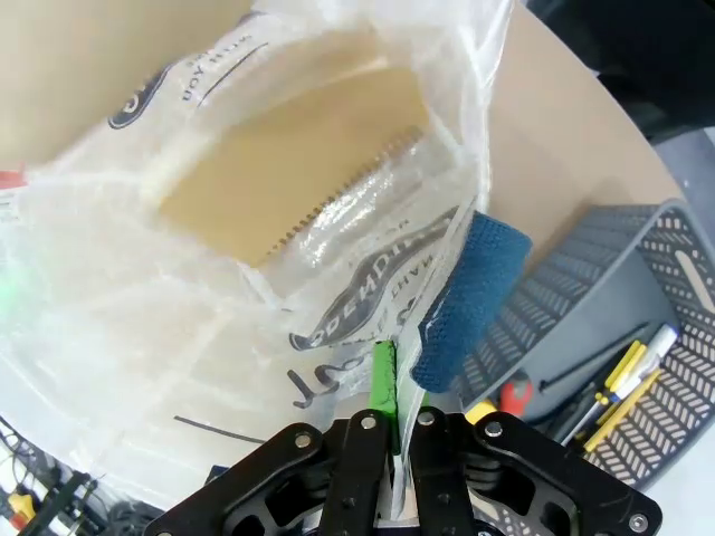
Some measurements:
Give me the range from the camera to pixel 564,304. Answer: ~0.266 meters
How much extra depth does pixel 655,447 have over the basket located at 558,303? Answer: ~0.046 meters
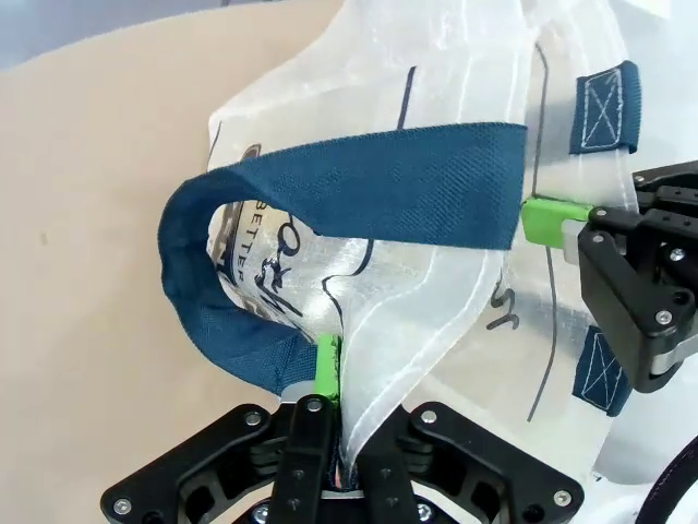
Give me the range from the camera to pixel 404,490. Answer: ~0.076 meters
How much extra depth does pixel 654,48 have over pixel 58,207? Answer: ~0.200 meters
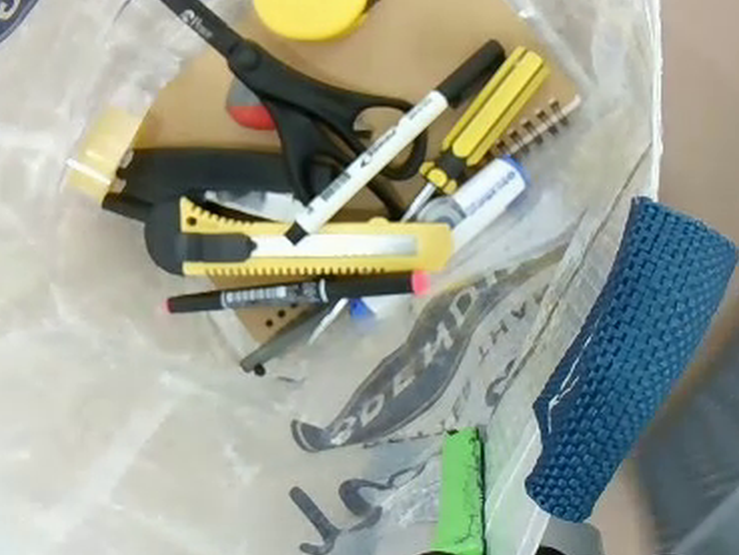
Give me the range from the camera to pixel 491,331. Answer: ~0.201 meters
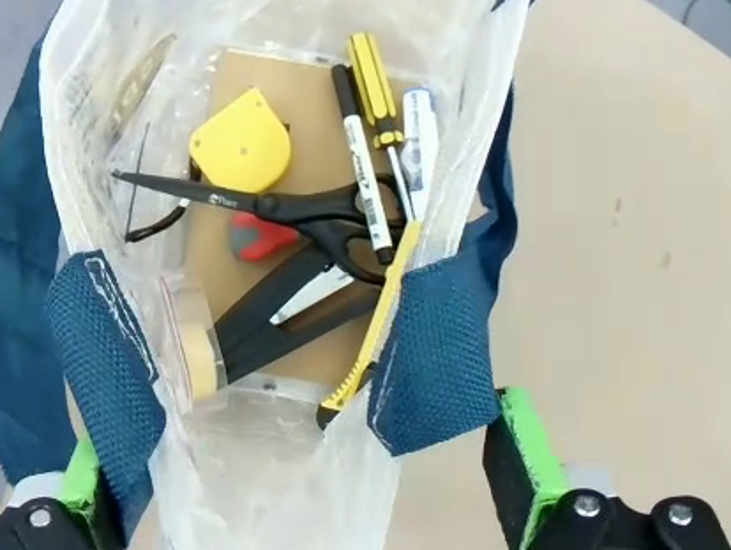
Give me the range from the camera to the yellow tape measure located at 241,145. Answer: ~0.385 meters
